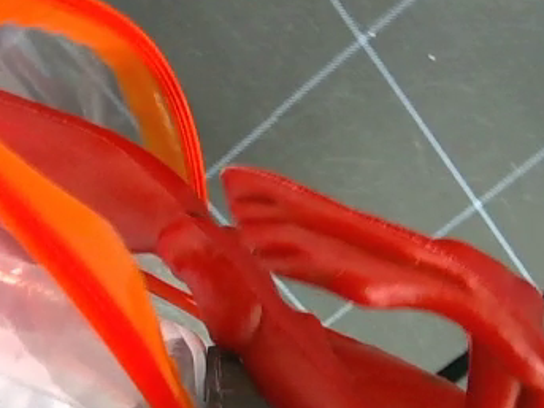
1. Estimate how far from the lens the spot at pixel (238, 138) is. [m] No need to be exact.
0.32 metres
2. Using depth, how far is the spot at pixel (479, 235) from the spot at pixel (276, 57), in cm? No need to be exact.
15 centimetres
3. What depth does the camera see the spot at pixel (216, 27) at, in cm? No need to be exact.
30 centimetres
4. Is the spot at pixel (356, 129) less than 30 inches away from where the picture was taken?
yep
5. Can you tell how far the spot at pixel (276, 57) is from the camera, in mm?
311 millimetres
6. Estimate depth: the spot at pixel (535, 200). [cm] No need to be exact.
35 centimetres
